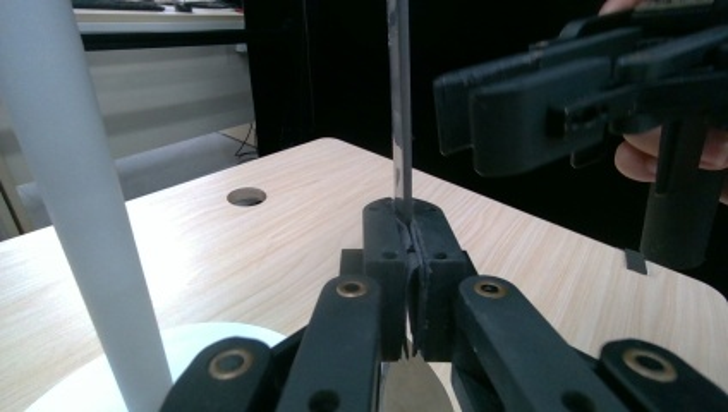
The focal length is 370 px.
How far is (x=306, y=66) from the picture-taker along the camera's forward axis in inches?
54.70

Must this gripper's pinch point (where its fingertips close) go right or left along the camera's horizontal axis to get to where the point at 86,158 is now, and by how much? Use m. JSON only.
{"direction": "left", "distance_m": 0.086}

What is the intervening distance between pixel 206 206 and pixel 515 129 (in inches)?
17.04

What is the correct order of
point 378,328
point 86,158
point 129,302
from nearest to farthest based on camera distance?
point 378,328 → point 86,158 → point 129,302

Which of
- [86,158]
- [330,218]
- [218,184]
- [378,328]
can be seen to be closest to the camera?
[378,328]

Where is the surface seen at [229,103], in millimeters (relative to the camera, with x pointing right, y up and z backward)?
(-577, 438, -1589)

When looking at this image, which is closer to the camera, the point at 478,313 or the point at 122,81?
the point at 478,313

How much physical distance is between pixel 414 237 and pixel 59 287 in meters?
0.370

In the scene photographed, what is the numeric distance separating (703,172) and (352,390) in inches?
6.60

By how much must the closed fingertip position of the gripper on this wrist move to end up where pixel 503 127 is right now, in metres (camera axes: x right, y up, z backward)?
(0.025, 0.027, 0.023)

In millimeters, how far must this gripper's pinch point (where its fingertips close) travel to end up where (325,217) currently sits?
355

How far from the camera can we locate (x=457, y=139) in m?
0.119

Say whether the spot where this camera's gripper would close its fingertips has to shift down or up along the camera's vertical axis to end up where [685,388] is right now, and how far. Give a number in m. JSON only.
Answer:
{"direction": "down", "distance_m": 0.018}

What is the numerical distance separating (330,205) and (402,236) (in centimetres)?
40.1

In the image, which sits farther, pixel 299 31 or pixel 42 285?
pixel 299 31

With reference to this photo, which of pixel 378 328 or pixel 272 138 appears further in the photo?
pixel 272 138

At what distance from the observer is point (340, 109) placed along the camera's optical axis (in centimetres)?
137.9

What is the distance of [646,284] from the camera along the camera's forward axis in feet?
1.361

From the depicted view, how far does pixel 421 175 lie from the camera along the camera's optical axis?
1.951 ft

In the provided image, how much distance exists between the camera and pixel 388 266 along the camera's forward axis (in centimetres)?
7.8

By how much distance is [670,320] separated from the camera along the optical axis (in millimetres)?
370

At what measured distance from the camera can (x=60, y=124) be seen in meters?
0.095

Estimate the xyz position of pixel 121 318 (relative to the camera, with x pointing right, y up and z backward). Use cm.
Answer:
(-8.6, -4.0, -13.1)

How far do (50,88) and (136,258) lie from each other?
0.060 m

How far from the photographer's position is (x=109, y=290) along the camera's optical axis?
0.407ft

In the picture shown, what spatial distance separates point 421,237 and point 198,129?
163.0 cm

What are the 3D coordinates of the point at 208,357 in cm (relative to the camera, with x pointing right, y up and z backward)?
(-2.4, -2.3, -5.6)
